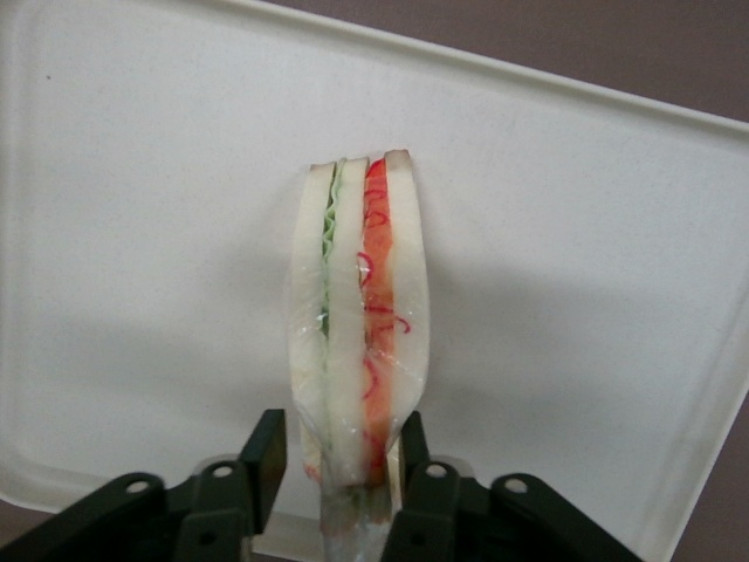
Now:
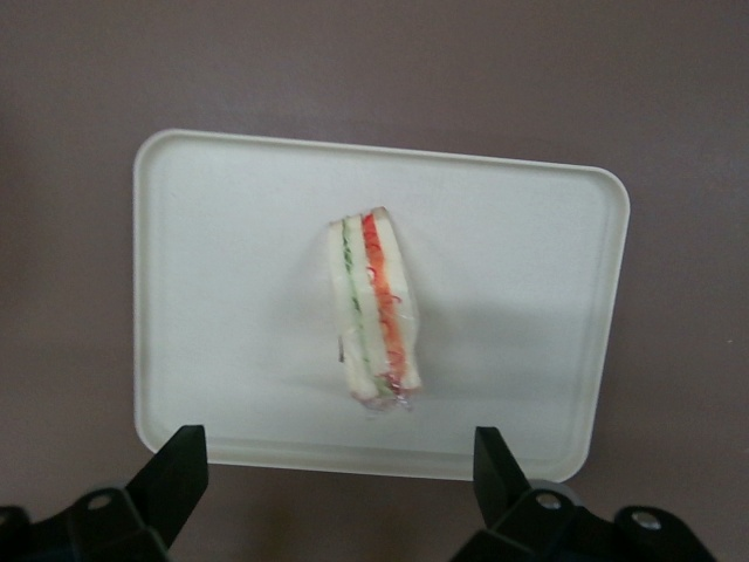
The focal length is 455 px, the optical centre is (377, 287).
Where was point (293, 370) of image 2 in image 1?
[225, 394]
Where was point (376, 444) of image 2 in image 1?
hidden
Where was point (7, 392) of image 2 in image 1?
out of view
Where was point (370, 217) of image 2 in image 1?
[381, 164]
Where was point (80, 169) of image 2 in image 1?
out of view
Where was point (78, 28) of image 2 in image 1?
out of view
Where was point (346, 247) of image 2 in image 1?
[331, 212]
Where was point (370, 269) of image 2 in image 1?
[363, 258]
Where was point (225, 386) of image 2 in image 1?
[116, 404]
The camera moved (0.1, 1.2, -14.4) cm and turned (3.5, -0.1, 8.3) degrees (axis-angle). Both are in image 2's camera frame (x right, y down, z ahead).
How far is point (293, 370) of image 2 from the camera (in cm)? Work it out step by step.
In image 1: (225, 394)
Lens distortion: small
Corrected for the turn = (225, 394) rotated by (-3.5, 0.1, -8.3) degrees = (243, 445)
Disparity in y = 445 - 370 = 75 px
Pixels from centre = 445 - 287 = 158 px
Depth = (focal length * move down - pixels from centre * move ahead) / disparity = (455 * 1.2 - 158 * (-14.4)) / 75 = (546 - (-2275.2)) / 75 = 2821.2 / 75 = 37.6 cm
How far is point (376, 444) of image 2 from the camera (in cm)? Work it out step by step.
In image 1: hidden, so can't triangulate
Depth ≈ 38.8 cm
